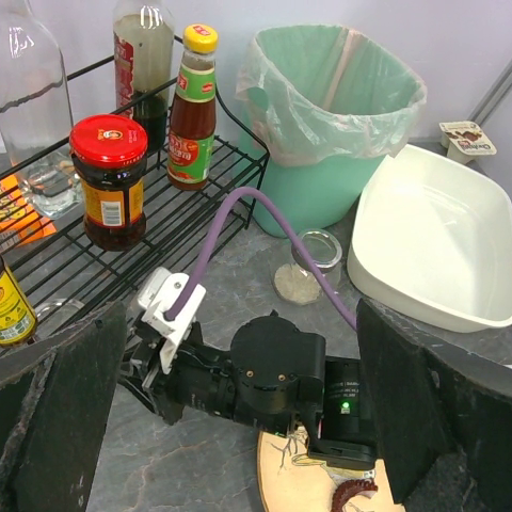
Input: To drag the sauce bottle located at 193,109 away from the red-lidded jar, should I pull it leftward in the picture?
Output: no
Input: Measuring horizontal pixel position from the image's left edge, is the red-lidded jar nearer to that edge than the sauce bottle located at 193,109?
Output: yes
